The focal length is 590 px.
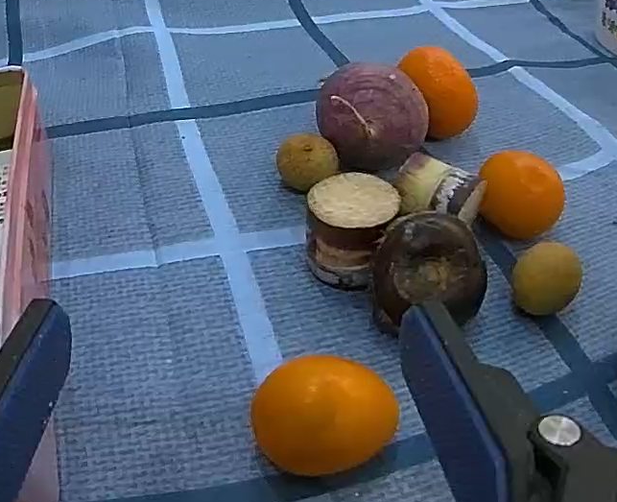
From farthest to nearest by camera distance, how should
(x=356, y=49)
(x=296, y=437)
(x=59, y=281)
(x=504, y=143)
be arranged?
1. (x=356, y=49)
2. (x=504, y=143)
3. (x=59, y=281)
4. (x=296, y=437)

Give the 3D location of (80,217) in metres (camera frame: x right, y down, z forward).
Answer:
(-0.097, -0.013, 0.240)

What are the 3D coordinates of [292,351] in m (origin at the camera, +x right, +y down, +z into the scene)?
(-0.005, 0.034, 0.197)

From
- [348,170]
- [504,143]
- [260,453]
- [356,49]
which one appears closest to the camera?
[260,453]

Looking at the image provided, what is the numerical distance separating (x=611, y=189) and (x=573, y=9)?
257mm

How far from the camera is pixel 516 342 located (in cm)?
20.3

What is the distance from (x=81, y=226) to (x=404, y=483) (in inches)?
6.47

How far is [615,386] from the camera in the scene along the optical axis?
0.188 meters

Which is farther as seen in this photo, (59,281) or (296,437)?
(59,281)

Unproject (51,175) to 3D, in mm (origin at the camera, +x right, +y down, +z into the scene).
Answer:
(-122, -34, 260)

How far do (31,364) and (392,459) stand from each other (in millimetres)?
114

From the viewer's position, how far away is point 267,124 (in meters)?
0.297

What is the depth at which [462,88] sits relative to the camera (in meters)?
0.275

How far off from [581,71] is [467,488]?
1.176 feet

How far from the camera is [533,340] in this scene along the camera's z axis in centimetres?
20.4

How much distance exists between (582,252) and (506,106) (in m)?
0.118

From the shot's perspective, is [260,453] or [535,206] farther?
[535,206]

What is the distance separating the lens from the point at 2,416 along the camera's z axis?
0.079 metres

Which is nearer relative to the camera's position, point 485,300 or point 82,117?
point 485,300

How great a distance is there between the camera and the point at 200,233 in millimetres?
236

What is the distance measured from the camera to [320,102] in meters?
0.253

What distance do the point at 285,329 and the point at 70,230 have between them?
0.336 feet

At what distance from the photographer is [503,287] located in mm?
222
